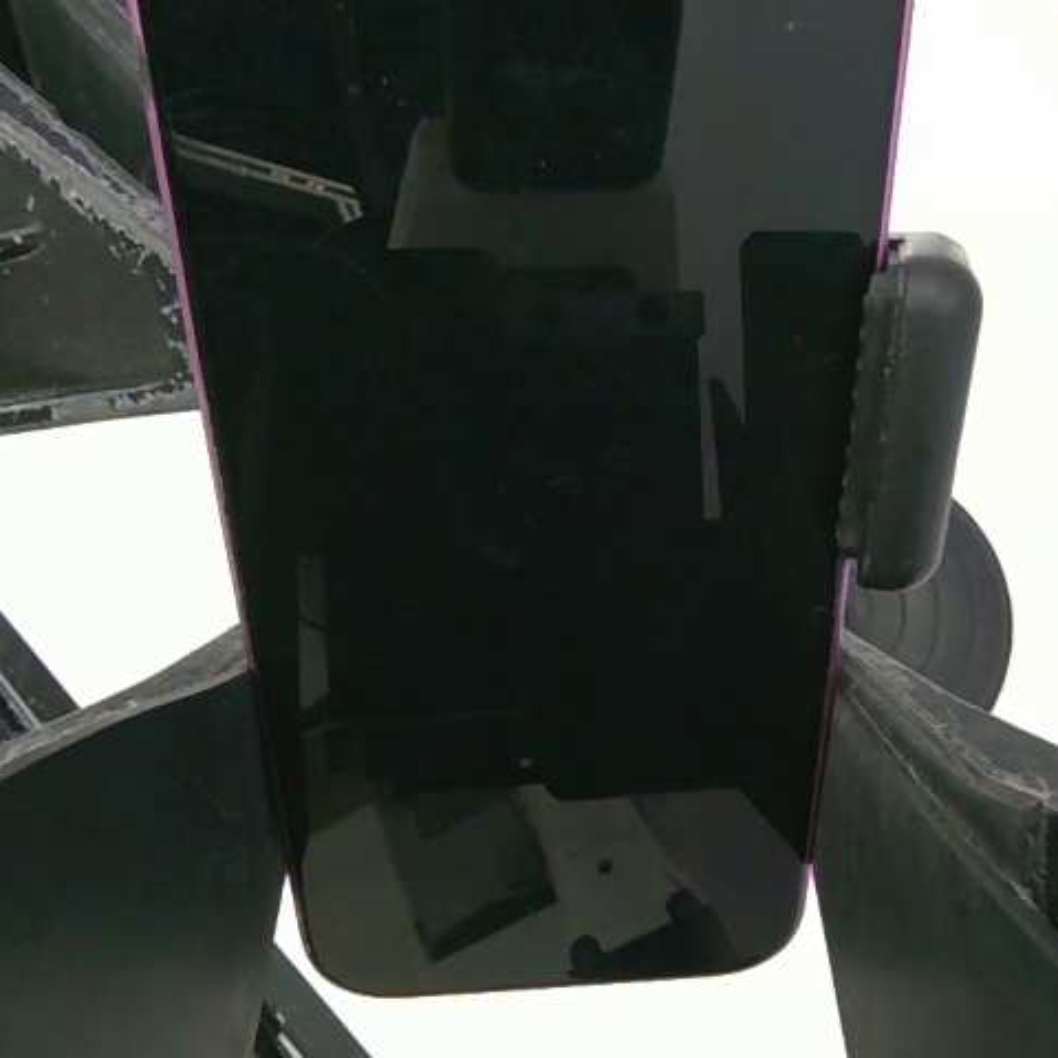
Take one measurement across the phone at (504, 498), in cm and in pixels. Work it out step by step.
Physical size ≈ 6.4 cm
Endpoints: (223, 498), (838, 498)
Size in the image = 838 - 223 = 615 px
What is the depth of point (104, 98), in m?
0.15
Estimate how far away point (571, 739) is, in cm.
11.1
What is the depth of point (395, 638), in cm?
10.5
